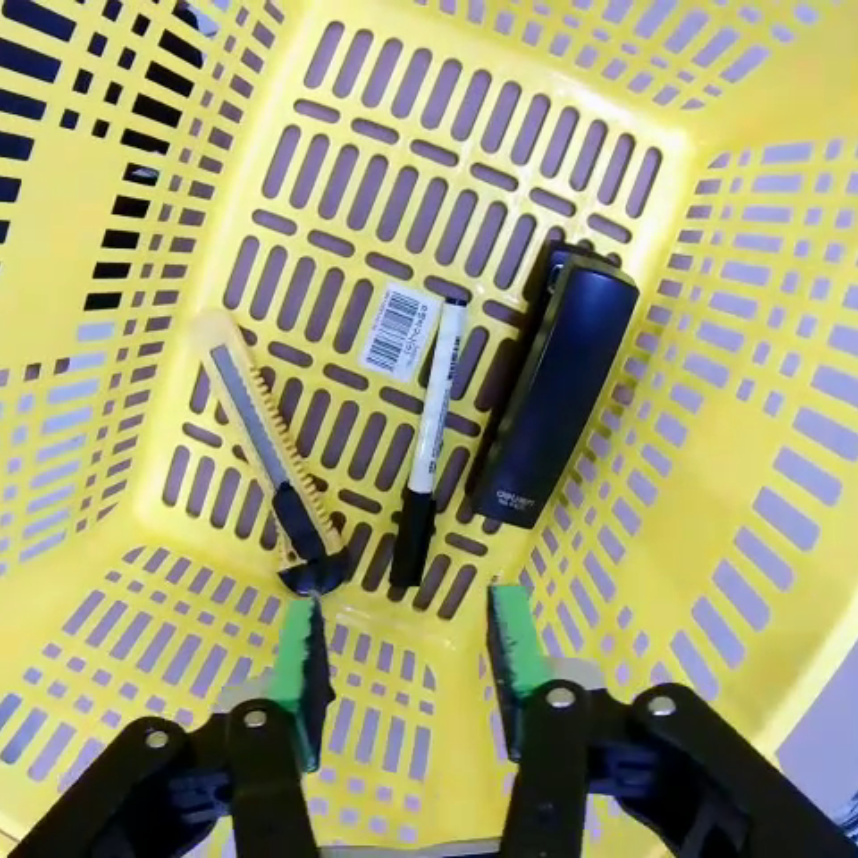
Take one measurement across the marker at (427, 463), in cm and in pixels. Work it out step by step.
Physical size ≈ 13.3 cm
Edge pixels: (405, 585), (457, 300)
Size in the image = √((457 − 405)² + (585 − 300)²) = 290 px
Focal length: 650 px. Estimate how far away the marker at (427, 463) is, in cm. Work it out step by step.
Depth = focal length × physical size / size in the image = 650 × 13.3 / 290 = 29.8 cm
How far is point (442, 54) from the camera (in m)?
0.25
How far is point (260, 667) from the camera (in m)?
0.27
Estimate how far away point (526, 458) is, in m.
0.24
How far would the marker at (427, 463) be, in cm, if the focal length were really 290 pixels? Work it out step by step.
Depth = focal length × physical size / size in the image = 290 × 13.3 / 290 = 13.3 cm
